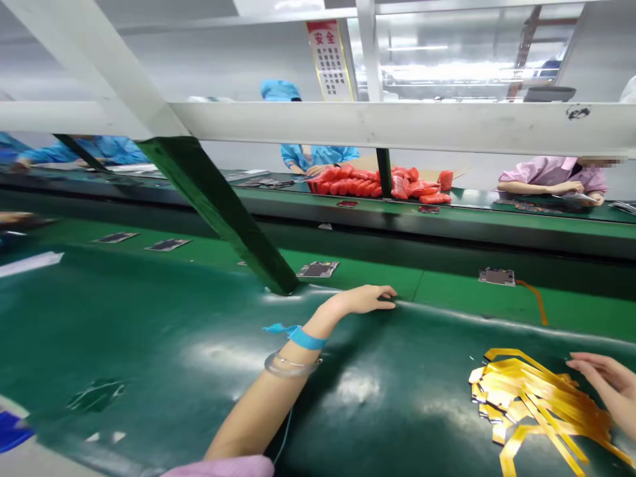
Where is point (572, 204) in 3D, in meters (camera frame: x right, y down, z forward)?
(1.114, -0.218, 0.569)

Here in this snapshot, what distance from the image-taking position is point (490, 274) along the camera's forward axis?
414 millimetres

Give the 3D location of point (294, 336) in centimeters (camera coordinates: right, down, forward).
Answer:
(-3.0, 19.3, 36.3)

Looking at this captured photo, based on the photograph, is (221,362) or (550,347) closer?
(550,347)

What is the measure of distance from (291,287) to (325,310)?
0.216 metres

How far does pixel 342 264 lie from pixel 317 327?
299 mm

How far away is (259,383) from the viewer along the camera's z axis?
336 mm

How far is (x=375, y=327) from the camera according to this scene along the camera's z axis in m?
0.412

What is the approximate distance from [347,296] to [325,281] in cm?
22.9

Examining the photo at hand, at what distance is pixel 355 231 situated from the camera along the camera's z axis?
769mm

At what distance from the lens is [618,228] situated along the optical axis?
34.9 centimetres

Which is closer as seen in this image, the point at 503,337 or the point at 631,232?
the point at 503,337

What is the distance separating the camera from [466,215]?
0.664m

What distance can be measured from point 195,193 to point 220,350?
1.237ft

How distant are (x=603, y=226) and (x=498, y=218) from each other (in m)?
0.375

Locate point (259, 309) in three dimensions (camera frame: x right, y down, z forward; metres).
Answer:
(-0.116, 0.209, 0.578)

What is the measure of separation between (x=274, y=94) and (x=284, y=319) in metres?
1.354

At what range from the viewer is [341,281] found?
22.50 inches

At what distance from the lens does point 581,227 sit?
407mm

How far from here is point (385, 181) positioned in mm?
870
